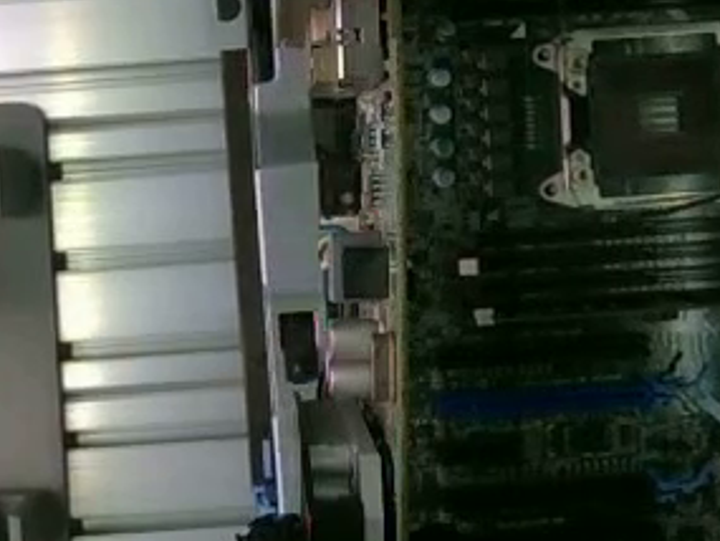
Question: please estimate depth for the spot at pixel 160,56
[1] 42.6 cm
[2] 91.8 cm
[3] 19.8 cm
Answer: [1]

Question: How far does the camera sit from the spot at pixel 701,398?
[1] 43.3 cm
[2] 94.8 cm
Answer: [1]

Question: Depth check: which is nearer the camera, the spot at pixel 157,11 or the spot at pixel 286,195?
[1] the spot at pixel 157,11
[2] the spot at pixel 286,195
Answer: [2]

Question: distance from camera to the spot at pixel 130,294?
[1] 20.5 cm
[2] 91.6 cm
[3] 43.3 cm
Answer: [3]

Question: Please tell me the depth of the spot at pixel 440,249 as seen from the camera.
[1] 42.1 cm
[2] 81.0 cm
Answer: [1]

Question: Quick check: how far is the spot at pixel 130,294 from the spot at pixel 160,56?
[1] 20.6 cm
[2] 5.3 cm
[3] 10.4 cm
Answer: [3]

